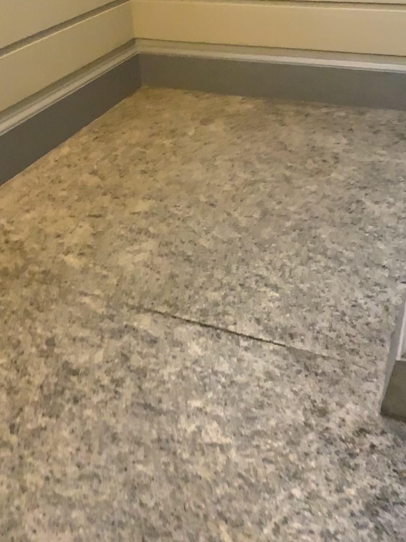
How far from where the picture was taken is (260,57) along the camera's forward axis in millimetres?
3672

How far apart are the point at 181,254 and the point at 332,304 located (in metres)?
0.71

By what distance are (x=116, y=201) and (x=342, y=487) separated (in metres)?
1.85

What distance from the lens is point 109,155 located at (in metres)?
3.19

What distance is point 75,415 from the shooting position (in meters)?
1.66

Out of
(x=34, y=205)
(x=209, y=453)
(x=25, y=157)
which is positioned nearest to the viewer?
(x=209, y=453)

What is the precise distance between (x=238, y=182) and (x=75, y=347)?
1411 mm

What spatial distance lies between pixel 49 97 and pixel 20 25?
45 cm

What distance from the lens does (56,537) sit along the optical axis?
1.35 m

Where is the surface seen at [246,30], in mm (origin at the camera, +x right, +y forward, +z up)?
(307, 3640, 1714)

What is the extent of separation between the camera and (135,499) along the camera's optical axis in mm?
1426

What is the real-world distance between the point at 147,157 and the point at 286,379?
187cm

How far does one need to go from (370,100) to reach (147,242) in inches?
82.0

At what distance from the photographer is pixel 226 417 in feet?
5.35

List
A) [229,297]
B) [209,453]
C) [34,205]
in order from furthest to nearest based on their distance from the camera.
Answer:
[34,205] → [229,297] → [209,453]

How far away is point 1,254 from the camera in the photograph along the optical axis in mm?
2404

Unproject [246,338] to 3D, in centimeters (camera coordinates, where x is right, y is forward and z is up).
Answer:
(16, 190, -25)

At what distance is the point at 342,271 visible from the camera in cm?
220

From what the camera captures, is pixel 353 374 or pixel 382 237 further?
pixel 382 237

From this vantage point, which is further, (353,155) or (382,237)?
(353,155)

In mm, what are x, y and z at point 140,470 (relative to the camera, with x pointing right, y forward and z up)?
(-184, 1495, -585)

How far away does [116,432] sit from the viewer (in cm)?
160
